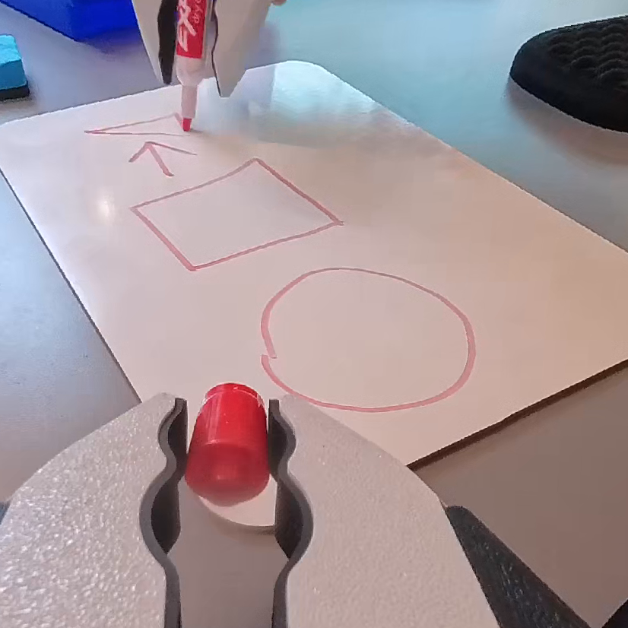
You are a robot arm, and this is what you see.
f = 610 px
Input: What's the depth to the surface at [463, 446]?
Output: 21.6 cm.
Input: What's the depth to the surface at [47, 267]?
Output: 27.7 cm.
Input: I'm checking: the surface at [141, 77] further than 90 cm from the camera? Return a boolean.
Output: False
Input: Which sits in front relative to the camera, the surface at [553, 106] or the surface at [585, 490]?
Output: The surface at [585, 490].
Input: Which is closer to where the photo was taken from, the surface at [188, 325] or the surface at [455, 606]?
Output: The surface at [455, 606].
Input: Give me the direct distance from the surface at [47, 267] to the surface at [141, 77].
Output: 22.1 cm.
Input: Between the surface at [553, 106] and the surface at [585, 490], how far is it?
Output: 30.2 cm.
